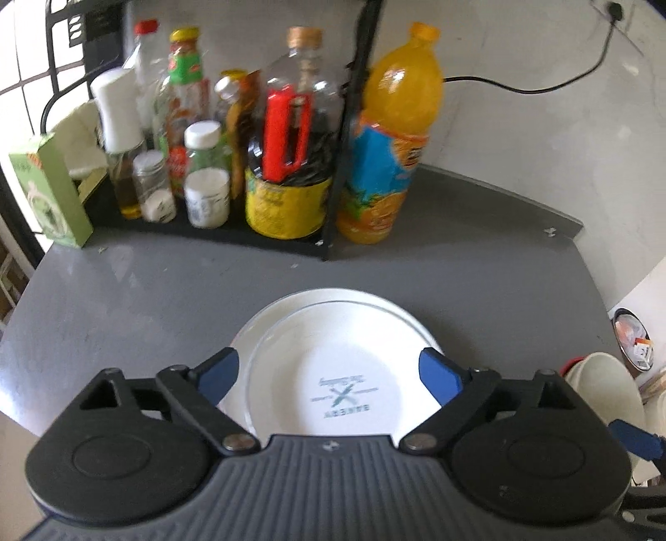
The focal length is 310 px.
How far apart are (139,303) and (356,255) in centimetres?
28.4

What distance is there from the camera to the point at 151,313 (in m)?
0.312

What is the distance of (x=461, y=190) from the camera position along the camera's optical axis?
1.748 feet

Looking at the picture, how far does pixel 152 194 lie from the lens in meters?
0.343

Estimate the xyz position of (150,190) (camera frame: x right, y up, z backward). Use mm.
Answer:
(-228, 111, -337)

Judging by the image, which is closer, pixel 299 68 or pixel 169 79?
pixel 299 68

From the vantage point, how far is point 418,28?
0.221 meters

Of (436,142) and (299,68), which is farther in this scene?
(436,142)

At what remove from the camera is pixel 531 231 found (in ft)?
1.812

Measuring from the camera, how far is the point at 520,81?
36.0cm

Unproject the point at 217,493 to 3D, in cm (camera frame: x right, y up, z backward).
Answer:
(-2.0, -3.8, -4.2)

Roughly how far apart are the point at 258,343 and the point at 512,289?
1.283 ft

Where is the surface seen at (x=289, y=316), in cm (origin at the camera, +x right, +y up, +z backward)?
(-3.9, -3.7, -29.6)

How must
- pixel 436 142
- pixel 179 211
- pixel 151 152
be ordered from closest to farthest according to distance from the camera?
pixel 151 152 < pixel 179 211 < pixel 436 142

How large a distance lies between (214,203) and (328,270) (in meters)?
0.167

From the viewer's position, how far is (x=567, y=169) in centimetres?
46.9

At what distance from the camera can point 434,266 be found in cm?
43.3

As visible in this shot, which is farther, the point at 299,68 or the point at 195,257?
the point at 195,257

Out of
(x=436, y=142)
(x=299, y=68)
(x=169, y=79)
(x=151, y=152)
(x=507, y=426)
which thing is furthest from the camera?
(x=436, y=142)

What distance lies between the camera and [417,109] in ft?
0.896

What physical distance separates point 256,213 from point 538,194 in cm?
55.8

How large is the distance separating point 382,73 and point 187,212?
31.0 centimetres

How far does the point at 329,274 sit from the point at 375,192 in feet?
0.379
